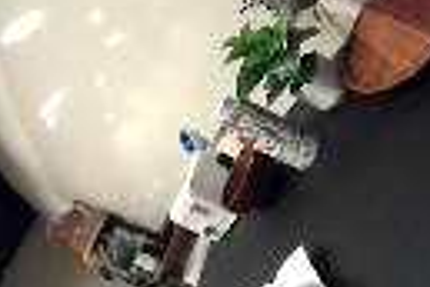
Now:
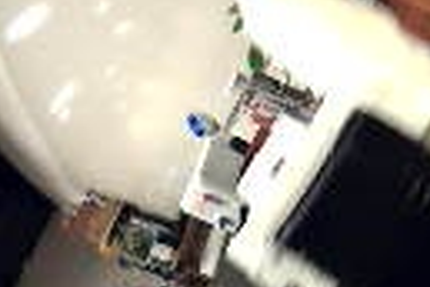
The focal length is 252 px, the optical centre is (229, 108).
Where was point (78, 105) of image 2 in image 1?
[67, 113]
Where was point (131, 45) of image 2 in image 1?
[126, 62]
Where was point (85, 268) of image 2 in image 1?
[66, 278]
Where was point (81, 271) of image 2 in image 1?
[62, 281]
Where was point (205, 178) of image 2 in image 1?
[193, 189]
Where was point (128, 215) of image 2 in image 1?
[111, 225]
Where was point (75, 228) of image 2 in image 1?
[58, 236]
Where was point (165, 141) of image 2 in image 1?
[150, 155]
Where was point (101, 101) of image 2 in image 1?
[93, 113]
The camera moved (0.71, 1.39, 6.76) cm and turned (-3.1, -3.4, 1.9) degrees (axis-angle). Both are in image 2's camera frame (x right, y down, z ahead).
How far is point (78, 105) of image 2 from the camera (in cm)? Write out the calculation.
In image 1: (67, 113)
Lens distortion: too large to triangulate
Estimated depth ≈ 119.3 cm
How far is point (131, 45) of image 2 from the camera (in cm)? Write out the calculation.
In image 1: (126, 62)
Lens distortion: too large to triangulate
Estimated depth ≈ 82.1 cm
